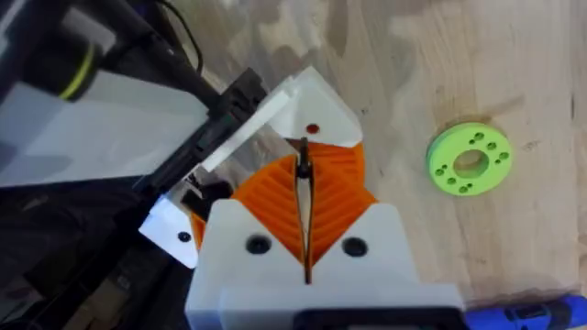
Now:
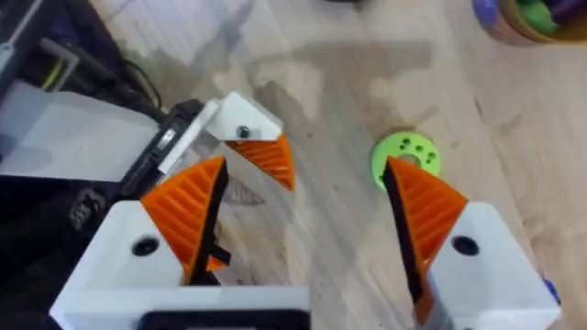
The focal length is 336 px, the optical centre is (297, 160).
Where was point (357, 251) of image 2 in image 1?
hidden
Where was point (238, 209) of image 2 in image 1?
hidden
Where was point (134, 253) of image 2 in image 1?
on the gripper
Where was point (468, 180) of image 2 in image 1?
[533, 184]
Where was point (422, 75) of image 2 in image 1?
[517, 57]
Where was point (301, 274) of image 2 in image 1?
hidden
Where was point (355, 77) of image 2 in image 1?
[434, 48]
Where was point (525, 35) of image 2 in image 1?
out of view
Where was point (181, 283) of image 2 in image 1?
on the gripper
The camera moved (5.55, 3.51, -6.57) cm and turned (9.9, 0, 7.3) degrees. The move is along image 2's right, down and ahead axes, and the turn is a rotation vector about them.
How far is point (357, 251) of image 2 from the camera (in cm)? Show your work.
Match in image 1: hidden, so can't triangulate
Estimated depth ≈ 50.5 cm
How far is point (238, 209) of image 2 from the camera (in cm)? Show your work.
Match in image 1: hidden, so can't triangulate
Estimated depth ≈ 49.7 cm
